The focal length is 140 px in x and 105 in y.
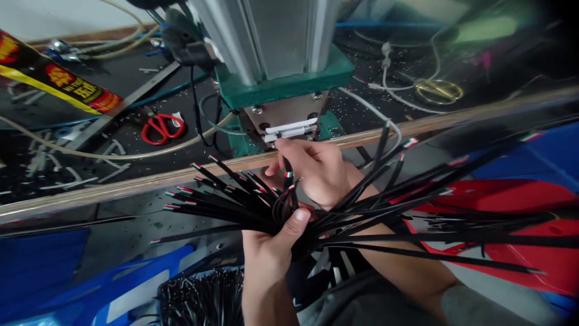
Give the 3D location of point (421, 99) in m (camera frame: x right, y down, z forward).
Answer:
(0.251, -0.154, 0.265)

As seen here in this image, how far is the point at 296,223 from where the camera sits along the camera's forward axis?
145 millimetres

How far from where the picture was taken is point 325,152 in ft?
0.486

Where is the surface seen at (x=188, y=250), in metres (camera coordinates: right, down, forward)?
(-0.572, 0.677, 0.820)

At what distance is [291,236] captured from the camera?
0.140m

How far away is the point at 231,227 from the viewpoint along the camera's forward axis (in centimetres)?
12.8

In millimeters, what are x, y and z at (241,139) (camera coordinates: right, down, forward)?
(-73, -48, 227)

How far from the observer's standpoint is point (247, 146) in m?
0.221

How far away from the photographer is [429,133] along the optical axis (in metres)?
0.399

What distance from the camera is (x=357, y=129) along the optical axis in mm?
246

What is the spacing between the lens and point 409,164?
100.3 cm

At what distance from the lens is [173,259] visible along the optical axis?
72.3 centimetres
